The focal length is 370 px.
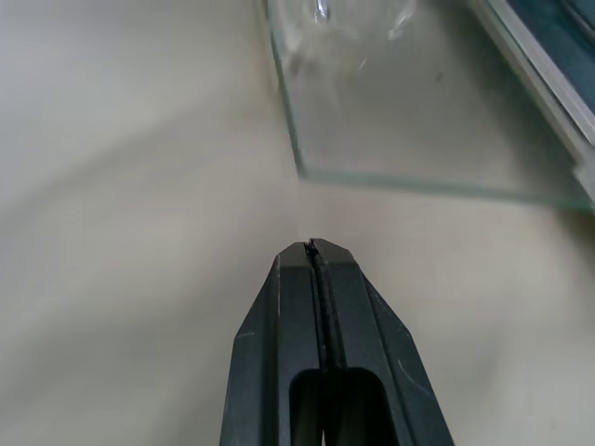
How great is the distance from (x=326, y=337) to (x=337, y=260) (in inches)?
0.72

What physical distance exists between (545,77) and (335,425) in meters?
0.169

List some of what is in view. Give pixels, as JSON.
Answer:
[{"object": "door", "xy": [409, 111]}]

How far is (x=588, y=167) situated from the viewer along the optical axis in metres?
0.144

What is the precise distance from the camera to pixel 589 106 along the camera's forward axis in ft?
0.484

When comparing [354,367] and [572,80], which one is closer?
[354,367]

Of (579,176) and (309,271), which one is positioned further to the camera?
(579,176)

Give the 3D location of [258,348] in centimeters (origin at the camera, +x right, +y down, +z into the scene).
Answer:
(-0.6, 2.1, 6.1)

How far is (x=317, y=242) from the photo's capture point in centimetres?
9.0

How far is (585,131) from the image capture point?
14.5cm

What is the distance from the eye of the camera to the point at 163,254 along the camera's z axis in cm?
10.7

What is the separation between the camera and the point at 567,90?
0.498ft

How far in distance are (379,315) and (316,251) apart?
0.075 ft

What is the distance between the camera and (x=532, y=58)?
0.161 meters

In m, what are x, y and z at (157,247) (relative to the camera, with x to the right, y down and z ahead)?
(-0.040, 0.007, 0.108)

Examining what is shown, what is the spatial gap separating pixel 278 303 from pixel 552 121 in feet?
0.507

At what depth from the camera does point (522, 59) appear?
163 millimetres

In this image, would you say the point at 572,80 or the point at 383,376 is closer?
the point at 383,376
